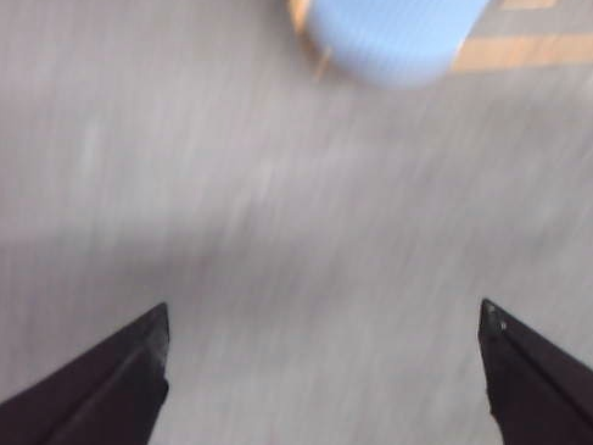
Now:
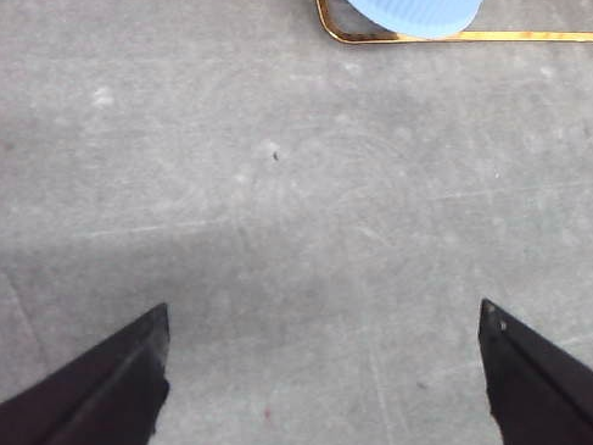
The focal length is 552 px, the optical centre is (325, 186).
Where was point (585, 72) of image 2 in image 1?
[579, 86]
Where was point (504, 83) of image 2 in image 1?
[498, 104]
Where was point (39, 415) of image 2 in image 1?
on the gripper
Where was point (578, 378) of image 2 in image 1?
on the gripper
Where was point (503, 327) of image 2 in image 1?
on the gripper
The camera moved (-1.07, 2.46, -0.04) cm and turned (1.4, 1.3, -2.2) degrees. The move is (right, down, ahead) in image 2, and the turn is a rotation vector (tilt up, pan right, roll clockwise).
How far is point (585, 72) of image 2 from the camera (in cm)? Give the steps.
In image 1: (579, 86)
Lens distortion: small
Corrected for the turn = (579, 86) rotated by (-1.4, -1.3, 2.2) degrees = (566, 110)
Shift in y = 110 - 72 = 38 px
Pixels from centre = 110 - 186 = -76 px
Depth = (focal length · move down - pixels from centre · move ahead) / shift = (552 · 2.46 - (-76) · (-0.04)) / 38 = (1357.92 - 3.04) / 38 = 1354.88 / 38 = 35.7 cm
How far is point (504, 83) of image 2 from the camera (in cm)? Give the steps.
In image 1: (498, 104)
Lens distortion: small
Corrected for the turn = (498, 104) rotated by (-1.4, -1.3, 2.2) degrees = (487, 125)
Shift in y = 125 - 83 = 42 px
Pixels from centre = 125 - 186 = -61 px
Depth = (focal length · move down - pixels from centre · move ahead) / shift = (552 · 2.46 - (-61) · (-0.04)) / 42 = (1357.92 - 2.44) / 42 = 1355.48 / 42 = 32.3 cm
